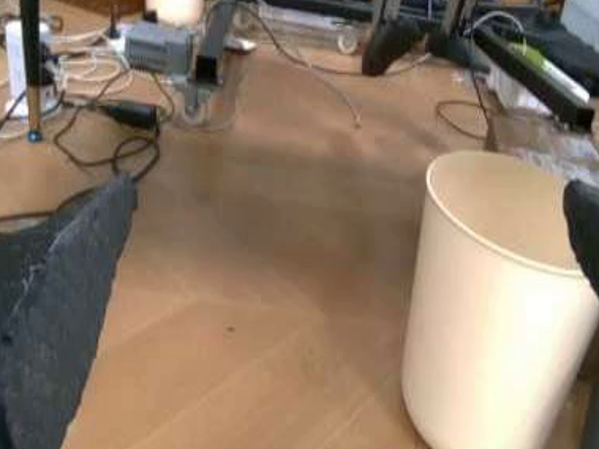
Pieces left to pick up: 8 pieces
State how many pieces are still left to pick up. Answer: There are 8 pieces left to pick up.
What's the straight distance from the cream round bin at column 497, row 307 over to the point at column 81, row 71? Measure in inches. Reply in plain English. Answer: It's about 50.1 inches.
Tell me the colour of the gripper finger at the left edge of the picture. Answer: dark grey
Checking: how far is the cream round bin at column 497, row 307 from my camera right now? Measure in inches. Reply in plain English. Answer: The camera is 20.7 inches from the cream round bin at column 497, row 307.
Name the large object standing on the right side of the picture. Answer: a round bin
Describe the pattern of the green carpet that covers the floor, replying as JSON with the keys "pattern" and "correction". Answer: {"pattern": null, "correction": "The floor is not covered by a green carpet; it is bare and brown, and looks like wood."}
